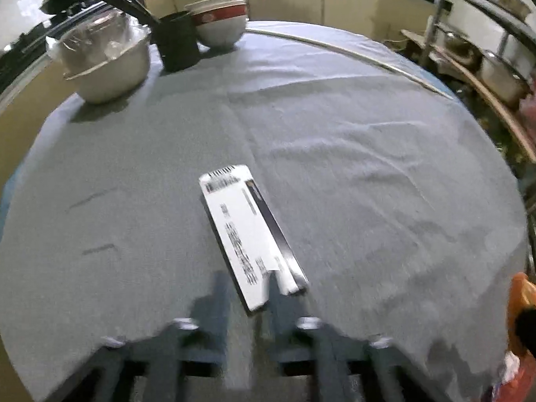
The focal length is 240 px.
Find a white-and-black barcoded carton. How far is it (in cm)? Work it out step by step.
Location: (245, 233)
Opposite edges: (220, 247), (277, 223)
Apparent size = √((277 − 220)² + (247 − 223)²) = 62 px
Actual size ≈ 5.1 cm
Depth = focal length × actual size / apparent size = 240 × 5.1 / 62 = 19.7 cm
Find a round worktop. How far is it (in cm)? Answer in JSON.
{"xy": [362, 182], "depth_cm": 22.6}
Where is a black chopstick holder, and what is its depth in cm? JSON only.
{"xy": [178, 44], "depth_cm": 34.1}
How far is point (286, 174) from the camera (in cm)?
24.4
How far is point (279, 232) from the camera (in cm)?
19.5
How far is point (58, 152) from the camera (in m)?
0.342
